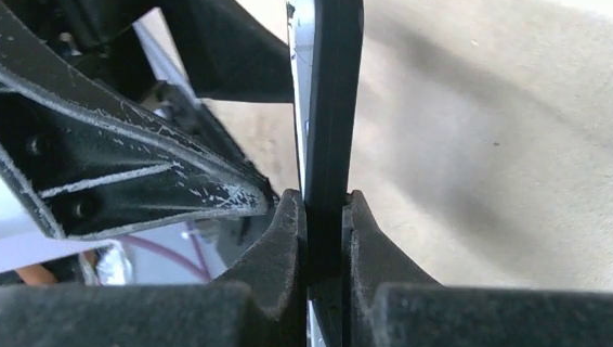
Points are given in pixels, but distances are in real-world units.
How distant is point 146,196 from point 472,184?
147 millimetres

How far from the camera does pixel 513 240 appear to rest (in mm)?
211

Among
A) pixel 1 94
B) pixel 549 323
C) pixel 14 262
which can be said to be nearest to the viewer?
pixel 549 323

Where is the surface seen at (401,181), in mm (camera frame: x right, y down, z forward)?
(54, 4, 265)

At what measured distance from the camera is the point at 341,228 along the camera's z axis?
0.108 metres

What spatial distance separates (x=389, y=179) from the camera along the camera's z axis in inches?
10.74

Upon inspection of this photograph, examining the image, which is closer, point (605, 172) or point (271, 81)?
point (605, 172)

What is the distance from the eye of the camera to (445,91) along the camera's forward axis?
8.92 inches

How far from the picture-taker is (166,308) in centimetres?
3.5

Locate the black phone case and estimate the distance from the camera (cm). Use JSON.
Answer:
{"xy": [337, 67], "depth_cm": 10.9}

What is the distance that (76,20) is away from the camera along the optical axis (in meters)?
0.193

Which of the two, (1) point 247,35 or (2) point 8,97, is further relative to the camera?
(1) point 247,35

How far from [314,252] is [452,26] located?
0.162 meters

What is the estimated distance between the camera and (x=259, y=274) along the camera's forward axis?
83 mm

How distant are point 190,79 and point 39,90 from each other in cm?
10.4

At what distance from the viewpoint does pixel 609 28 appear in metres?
0.160

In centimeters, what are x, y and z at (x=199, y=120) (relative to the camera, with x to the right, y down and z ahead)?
(-10.6, -5.3, 47.5)

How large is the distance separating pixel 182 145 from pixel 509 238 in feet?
0.494
